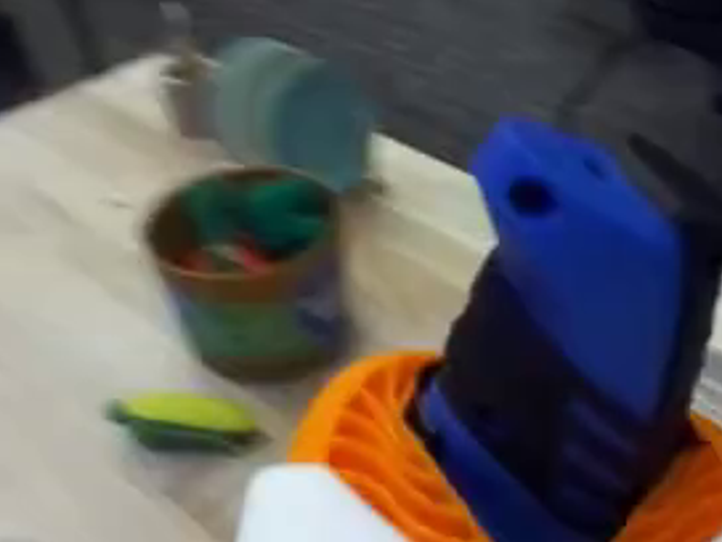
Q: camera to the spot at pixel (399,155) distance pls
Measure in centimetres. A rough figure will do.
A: I'd say 95 cm.
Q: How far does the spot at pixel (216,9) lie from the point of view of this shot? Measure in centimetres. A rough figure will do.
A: Looks like 373 cm.
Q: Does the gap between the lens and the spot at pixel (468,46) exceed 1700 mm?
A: yes
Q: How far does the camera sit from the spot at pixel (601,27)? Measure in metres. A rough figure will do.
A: Depth: 3.30 m.
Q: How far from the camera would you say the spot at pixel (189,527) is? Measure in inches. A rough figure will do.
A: Close to 24 in.
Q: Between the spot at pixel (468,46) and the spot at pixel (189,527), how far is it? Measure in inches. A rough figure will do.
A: The distance is about 113 in.
